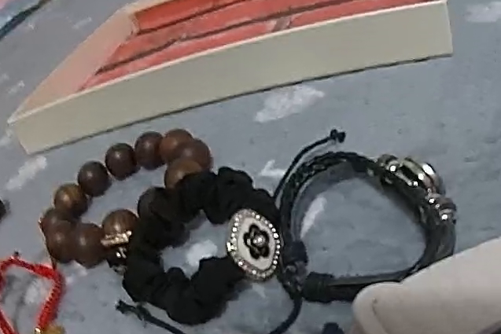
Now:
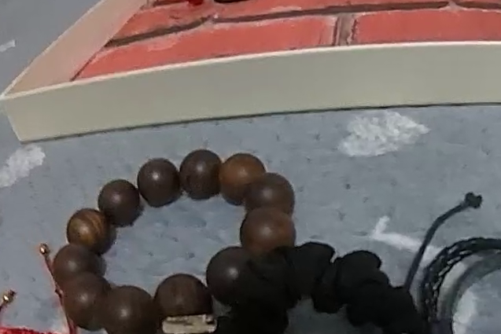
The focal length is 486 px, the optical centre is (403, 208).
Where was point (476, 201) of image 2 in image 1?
[339, 136]
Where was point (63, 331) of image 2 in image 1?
[46, 265]
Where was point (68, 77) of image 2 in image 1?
[65, 101]
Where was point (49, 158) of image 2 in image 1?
[50, 162]
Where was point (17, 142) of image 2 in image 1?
[26, 155]
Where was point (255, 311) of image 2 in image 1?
[157, 220]
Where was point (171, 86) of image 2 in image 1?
[133, 92]
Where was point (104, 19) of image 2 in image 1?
[94, 50]
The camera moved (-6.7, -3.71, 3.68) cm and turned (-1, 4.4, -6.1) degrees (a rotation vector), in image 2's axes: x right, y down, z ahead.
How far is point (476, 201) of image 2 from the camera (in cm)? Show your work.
Same point in image 1: (339, 136)
Lens distortion: small
With the camera's turn undone = (339, 136) rotated by (1, -4.4, 6.1) degrees = (309, 118)
Shift in x = 309 - 476 = -167 px
Pixels from centre = 309 - 403 = -94 px
Depth = (focal length * move right - pixels from centre * move ahead) / shift = (486 * (-6.7) - (-94) * 3.68) / (-167) = (-3256.2 - (-345.92)) / (-167) = -2910.28 / (-167) = 17.4 cm
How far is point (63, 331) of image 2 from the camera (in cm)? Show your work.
Same point in image 1: (46, 265)
Lens distortion: too large to triangulate
Estimated depth ~ 13.7 cm
